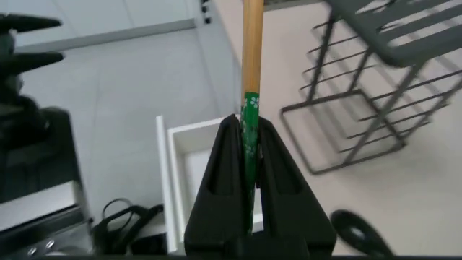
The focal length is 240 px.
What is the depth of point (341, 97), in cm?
37.8
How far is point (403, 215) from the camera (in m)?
0.285
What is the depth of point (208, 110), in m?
1.317
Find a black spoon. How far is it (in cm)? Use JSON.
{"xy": [356, 227], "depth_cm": 26.6}
